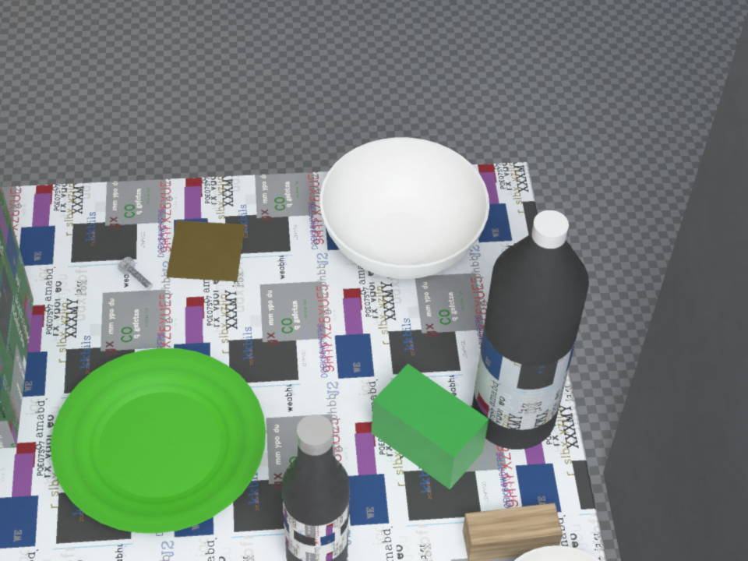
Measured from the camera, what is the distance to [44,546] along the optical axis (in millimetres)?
1372

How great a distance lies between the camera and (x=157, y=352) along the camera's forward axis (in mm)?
1489

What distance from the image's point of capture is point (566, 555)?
4.429ft

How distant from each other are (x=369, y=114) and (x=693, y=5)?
76.5 cm

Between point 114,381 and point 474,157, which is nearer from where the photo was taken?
point 114,381

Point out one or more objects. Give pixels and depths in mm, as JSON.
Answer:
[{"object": "tile", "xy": [206, 251], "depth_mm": 1586}, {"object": "bolt", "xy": [130, 269], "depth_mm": 1559}]

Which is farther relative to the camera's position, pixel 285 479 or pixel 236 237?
pixel 236 237

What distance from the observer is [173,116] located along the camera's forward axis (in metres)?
2.798

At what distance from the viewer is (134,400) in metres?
1.468

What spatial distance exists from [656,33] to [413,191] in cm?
150.5

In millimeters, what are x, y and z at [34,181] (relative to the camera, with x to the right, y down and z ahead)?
(-641, -186, 2689)

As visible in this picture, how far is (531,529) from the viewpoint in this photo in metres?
1.353

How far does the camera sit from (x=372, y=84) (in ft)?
9.396

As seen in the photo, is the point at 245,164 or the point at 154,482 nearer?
the point at 154,482

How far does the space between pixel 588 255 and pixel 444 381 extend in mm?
1175

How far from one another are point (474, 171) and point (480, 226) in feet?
0.222

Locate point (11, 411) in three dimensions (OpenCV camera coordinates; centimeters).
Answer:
(-36.0, 13.0, 141.4)

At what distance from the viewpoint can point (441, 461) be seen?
1.393 meters
